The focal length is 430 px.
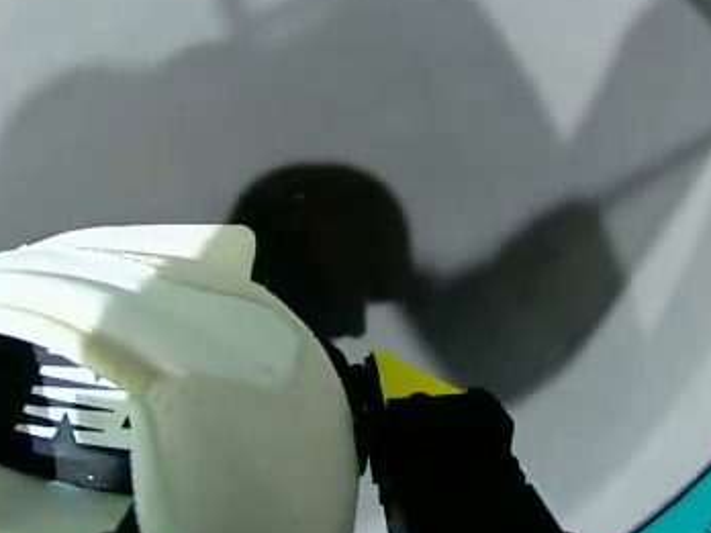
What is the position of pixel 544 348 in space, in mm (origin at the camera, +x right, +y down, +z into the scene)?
(88, 41, 188)

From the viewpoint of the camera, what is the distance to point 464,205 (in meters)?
0.167

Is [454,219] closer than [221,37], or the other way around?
[221,37]

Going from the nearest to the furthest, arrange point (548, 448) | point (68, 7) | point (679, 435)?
point (68, 7) < point (548, 448) < point (679, 435)

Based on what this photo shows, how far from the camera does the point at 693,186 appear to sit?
200mm

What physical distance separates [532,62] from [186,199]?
0.155 metres

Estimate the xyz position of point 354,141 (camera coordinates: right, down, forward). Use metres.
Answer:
(0.000, -0.046, 0.154)

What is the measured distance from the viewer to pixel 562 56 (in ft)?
0.549

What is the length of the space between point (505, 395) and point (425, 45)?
0.157 m

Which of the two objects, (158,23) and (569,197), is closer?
(158,23)

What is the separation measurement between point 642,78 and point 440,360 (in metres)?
0.182

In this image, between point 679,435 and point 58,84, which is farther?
point 679,435

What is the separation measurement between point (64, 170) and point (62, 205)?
0.52 inches

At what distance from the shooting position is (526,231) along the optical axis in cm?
17.6

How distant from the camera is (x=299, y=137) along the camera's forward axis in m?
0.150

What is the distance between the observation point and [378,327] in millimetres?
168

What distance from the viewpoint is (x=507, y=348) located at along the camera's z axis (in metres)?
0.183

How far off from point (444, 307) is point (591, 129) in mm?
110

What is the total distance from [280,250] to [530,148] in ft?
0.368

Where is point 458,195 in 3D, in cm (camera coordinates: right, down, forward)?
(4.1, -2.8, 16.6)

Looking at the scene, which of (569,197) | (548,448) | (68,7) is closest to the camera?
(68,7)

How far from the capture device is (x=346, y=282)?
6.39 inches

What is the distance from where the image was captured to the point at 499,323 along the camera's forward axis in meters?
0.180
